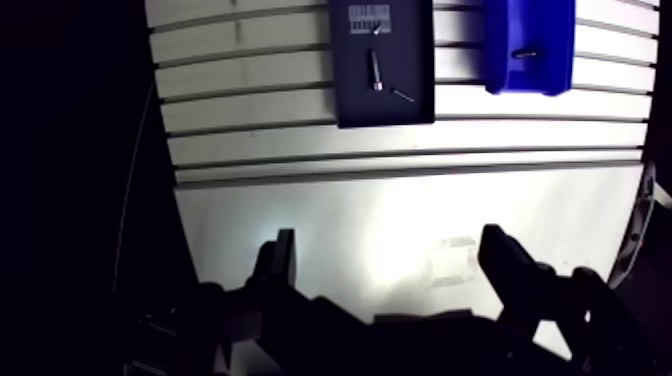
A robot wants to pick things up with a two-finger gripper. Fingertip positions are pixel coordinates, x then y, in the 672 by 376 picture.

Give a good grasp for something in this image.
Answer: [[362, 71], [388, 68]]

